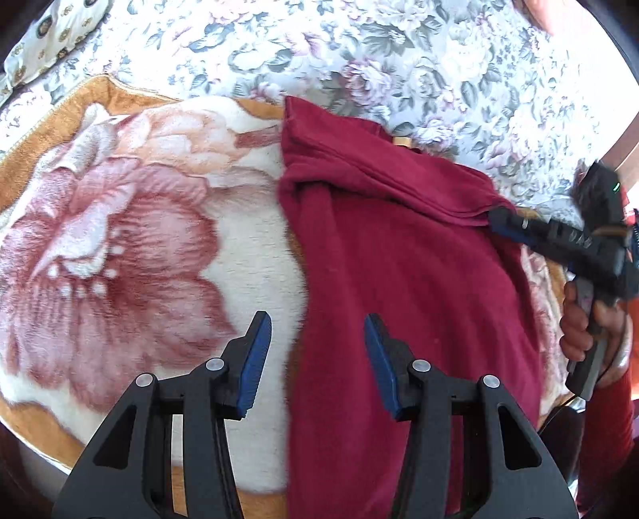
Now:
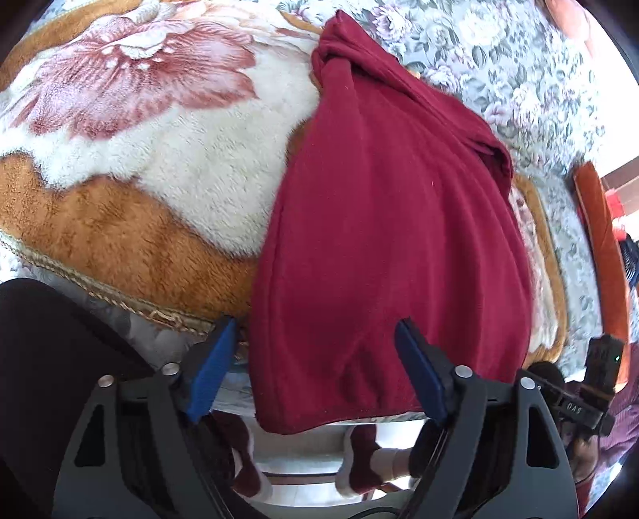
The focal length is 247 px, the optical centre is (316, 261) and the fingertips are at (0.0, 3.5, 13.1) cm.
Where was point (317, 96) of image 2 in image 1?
[301, 281]
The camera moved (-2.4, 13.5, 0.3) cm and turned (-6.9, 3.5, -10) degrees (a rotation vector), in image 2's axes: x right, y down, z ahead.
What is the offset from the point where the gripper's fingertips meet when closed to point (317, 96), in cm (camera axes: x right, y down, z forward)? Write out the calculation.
In image 1: (301, 281)
Lens distortion: too large to triangulate
Depth by eye ≈ 18.2 cm
Right of the camera ≈ 0.0 cm
Down from the camera ≈ -14.5 cm
From the fingertips = (right, down, depth) - fingertips = (0.0, -14.5, 18.2) - (0.0, 3.5, 13.1) = (0.0, -18.0, 5.1) cm
Between the fingers? no
